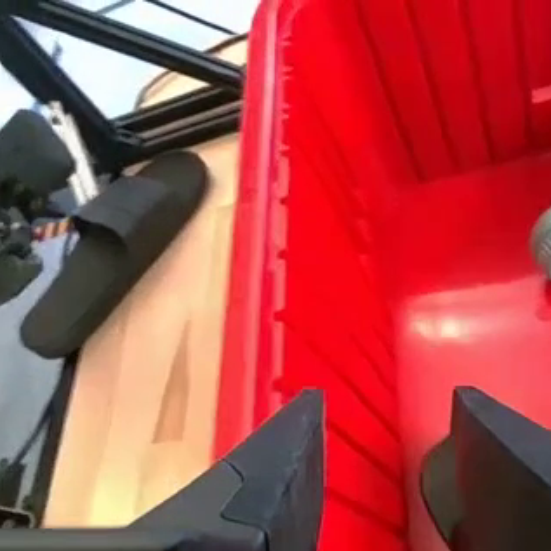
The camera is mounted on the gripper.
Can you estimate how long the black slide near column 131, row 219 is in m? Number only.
0.25
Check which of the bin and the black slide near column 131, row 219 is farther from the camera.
black slide
